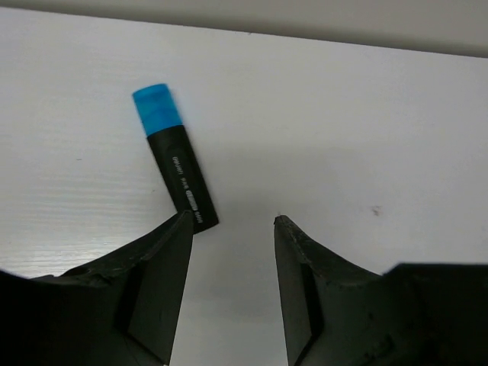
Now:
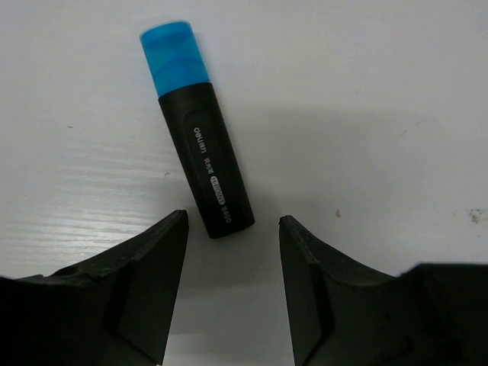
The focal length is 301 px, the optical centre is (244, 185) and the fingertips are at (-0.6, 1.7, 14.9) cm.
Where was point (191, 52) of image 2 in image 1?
[169, 104]
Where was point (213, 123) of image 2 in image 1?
[186, 153]
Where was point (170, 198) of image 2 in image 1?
[155, 208]
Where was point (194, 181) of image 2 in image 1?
[174, 194]
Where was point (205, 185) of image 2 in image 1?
[182, 197]
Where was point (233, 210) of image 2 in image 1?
[204, 214]
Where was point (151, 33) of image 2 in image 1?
[140, 92]
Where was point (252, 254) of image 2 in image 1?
[219, 245]
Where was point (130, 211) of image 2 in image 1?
[125, 221]
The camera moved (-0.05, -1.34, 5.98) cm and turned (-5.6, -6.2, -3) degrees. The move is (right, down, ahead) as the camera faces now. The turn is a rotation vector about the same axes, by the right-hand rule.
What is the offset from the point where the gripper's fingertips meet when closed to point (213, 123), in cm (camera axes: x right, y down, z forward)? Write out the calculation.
In image 1: (186, 153)
Lens distortion: small
With the camera's turn undone = (186, 153) rotated by (5.6, 6.2, 3) degrees = (221, 121)
Shift in x = 221 - 213 = 8 px, too small to triangulate
Depth ~ 14.3 cm
Right of the camera = (x - centre x) * depth / focal length = (213 - 244) * 14.3 / 301 = -1.5 cm
Down from the camera = (y - centre y) * depth / focal length = (123 - 185) * 14.3 / 301 = -2.9 cm
From the fingertips = (right, down, depth) - fingertips = (-1.5, -2.9, 14.3) - (-0.6, 1.7, 14.9) = (-0.9, -4.6, -0.6) cm
Between the fingers? no
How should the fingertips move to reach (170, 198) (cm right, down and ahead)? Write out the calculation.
In image 1: (155, 208)
Lens distortion: small
With the camera's turn undone = (155, 208) rotated by (5.6, 6.2, 3) degrees = (189, 175)
Shift in y = 175 - 198 = -23 px
Pixels from centre = 175 - 185 = -10 px
Depth = (focal length * move down - pixels from centre * move ahead) / shift = (301 * (-1.34) - (-10) * 5.98) / (-23) = (-403.34 - (-59.8)) / (-23) = -343.54 / (-23) = 14.9 cm
Right of the camera = (x - centre x) * depth / focal length = (170 - 244) * 14.9 / 301 = -3.7 cm
Down from the camera = (y - centre y) * depth / focal length = (198 - 185) * 14.9 / 301 = 0.6 cm
From the fingertips = (right, down, depth) - fingertips = (-3.7, 0.6, 14.9) - (-0.6, 1.7, 14.9) = (-3.1, -1.1, 0.0) cm
Between the fingers? maybe
